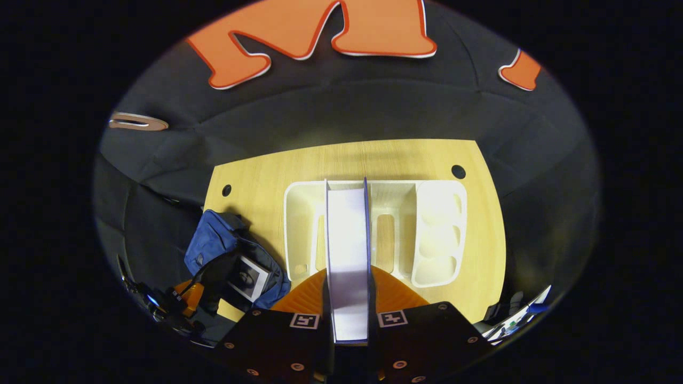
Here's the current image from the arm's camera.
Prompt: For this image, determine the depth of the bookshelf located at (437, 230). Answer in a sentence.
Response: The bookshelf located at (437, 230) sits about 281 millimeters away.

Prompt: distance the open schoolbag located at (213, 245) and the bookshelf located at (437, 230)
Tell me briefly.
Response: Straight line: 606 millimeters.

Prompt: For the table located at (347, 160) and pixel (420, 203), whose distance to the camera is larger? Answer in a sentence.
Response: The more distant is the table located at (347, 160).

